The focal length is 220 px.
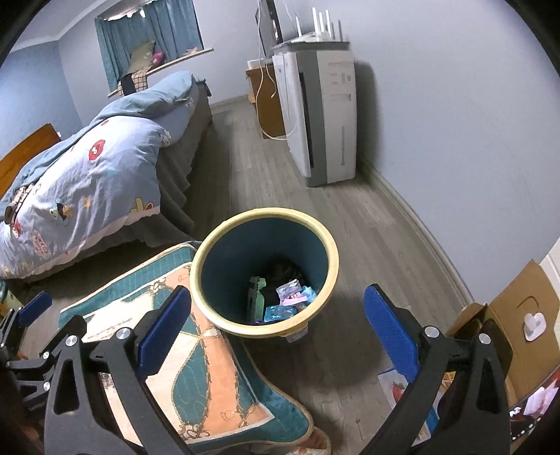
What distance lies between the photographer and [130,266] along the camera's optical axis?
2.473 ft

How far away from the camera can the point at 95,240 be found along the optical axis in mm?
532

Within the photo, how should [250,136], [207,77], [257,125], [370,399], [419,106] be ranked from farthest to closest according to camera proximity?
[207,77], [257,125], [250,136], [419,106], [370,399]

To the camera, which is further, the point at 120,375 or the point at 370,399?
the point at 370,399

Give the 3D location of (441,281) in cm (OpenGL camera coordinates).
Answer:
(49.4, -15.6, -49.3)

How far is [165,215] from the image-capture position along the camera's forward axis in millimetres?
622

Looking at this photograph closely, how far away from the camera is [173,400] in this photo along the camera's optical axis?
22.8 cm

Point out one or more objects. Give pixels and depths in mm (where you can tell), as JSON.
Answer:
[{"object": "bin", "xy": [264, 273], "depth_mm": 534}, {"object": "box", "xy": [517, 315]}]

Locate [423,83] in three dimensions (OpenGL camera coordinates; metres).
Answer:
(0.380, 0.378, -0.363)

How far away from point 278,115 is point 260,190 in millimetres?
622

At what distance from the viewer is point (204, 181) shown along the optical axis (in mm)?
1102

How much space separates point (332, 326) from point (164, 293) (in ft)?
1.337

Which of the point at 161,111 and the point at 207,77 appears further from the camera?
the point at 207,77

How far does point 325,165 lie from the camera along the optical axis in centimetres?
84.1

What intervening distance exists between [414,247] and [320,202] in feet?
1.316

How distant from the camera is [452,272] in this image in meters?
0.450

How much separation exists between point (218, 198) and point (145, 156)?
52.1cm

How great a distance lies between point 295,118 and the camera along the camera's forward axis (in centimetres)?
73.7
